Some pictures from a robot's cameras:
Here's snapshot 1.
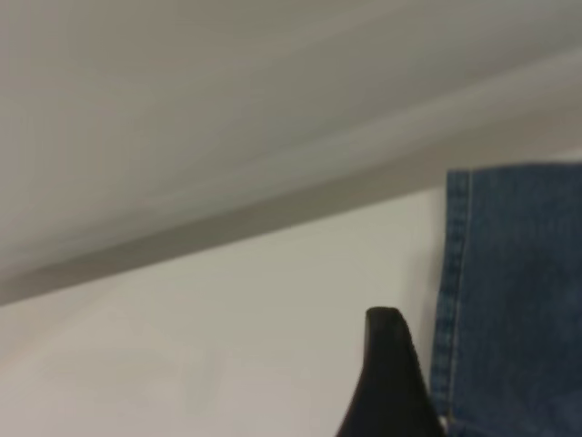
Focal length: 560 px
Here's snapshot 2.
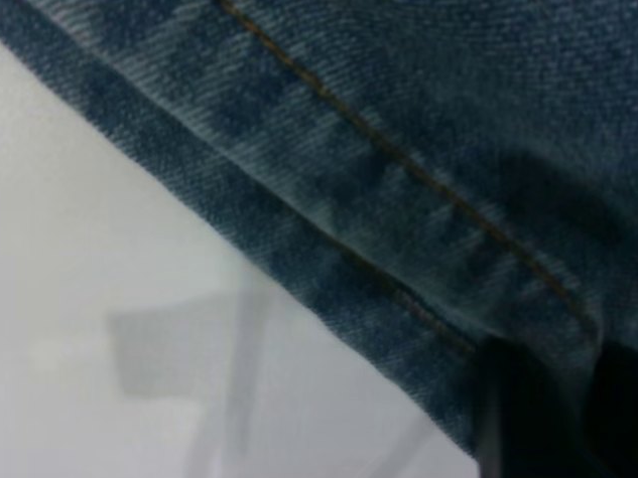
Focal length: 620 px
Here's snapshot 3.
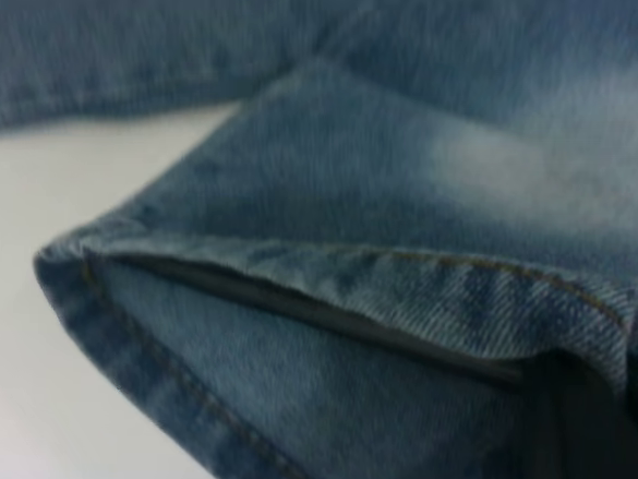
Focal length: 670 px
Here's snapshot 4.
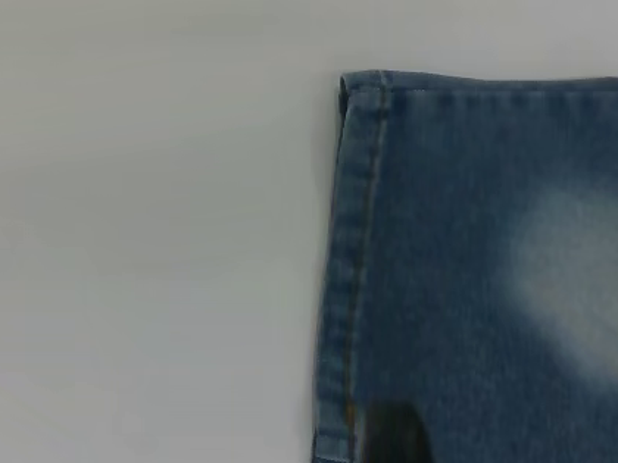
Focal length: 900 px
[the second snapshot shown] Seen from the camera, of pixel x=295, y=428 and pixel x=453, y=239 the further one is pixel x=295, y=428.
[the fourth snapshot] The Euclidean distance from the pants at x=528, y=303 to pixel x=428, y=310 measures 0.045 metres.
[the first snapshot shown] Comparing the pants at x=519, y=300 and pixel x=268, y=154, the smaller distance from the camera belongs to the pants at x=519, y=300.
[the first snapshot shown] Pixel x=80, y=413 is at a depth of 0.509 metres.
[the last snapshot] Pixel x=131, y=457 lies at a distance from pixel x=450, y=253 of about 0.167 metres.
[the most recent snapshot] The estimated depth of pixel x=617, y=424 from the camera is 0.386 metres.
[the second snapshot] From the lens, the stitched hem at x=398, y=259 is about 0.111 metres away.
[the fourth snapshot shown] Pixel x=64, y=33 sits 0.455 metres from the camera.
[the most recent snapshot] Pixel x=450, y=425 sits 0.379 metres from the camera.
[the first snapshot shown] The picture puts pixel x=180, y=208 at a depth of 0.521 metres.
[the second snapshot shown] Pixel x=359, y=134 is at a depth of 0.105 metres.
